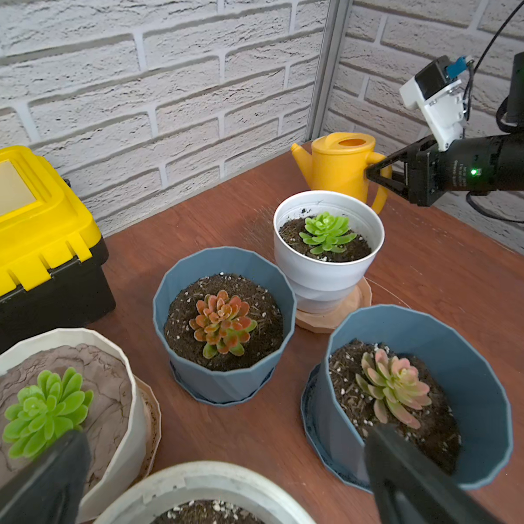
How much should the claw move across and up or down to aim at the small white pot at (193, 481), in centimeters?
Just 2.3 cm left and 10.9 cm down.
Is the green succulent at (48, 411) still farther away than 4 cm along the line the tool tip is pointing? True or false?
True
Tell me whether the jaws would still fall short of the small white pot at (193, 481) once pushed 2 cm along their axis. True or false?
True
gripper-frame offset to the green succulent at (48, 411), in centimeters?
You'd move 14.2 cm left, 10.8 cm down and 9.6 cm forward.
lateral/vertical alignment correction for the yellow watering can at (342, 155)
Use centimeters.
Adjust 15.8 cm right and 3.6 cm up.
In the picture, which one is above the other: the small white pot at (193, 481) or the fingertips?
In the picture, the fingertips are above the small white pot at (193, 481).
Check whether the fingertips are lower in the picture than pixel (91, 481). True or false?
False.
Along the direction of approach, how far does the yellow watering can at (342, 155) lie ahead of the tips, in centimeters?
37.3 cm more.
